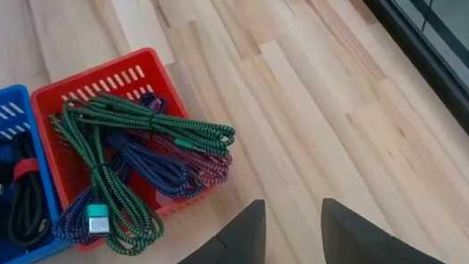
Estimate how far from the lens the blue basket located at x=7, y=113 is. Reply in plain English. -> The scene depth at the blue basket located at x=7, y=113 is 26.3cm.
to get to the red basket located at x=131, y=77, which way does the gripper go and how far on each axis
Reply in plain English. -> The hand-frame displacement from the fingertips to the red basket located at x=131, y=77 is 14.3cm left, 3.3cm up and 19.7cm forward.
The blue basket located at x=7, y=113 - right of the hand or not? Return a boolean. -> false
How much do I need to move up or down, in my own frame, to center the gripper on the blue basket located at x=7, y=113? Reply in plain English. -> In the wrist camera image, the vertical offset of the blue basket located at x=7, y=113 from the gripper's pointing line is 0.4cm up.
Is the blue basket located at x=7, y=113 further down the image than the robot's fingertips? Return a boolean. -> False.
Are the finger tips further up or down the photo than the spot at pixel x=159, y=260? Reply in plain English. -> The finger tips are further up in the photo.
